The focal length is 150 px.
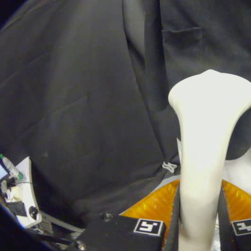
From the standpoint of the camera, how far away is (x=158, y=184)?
1347 millimetres

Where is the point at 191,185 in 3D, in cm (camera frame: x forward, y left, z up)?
(10.2, -4.6, -5.4)

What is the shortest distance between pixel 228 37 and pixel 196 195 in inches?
8.70

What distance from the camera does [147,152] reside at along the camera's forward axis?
1.220m

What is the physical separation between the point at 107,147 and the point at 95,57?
630 millimetres

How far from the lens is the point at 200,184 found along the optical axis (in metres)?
0.098

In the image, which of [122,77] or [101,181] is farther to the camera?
[101,181]

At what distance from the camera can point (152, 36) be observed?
293 mm

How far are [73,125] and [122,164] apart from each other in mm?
509

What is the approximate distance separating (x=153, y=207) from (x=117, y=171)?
3.607 ft

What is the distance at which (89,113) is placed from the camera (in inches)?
35.03

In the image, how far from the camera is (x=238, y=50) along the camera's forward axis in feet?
0.457

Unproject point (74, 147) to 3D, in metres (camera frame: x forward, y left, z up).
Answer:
(0.918, 0.339, -0.152)

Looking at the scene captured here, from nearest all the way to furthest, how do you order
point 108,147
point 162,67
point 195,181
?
1. point 195,181
2. point 162,67
3. point 108,147

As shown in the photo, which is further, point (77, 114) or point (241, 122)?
point (77, 114)

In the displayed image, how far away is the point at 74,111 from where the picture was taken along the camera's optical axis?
84.7 cm

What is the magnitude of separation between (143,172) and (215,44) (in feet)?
4.197

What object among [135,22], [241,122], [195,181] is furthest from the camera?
[135,22]

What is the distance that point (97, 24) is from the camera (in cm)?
67.6

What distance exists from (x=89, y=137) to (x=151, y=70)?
2.307ft

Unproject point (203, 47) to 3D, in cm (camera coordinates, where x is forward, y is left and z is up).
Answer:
(18.2, -10.4, 13.8)

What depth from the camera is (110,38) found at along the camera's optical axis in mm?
758

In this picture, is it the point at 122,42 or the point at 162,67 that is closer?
the point at 162,67
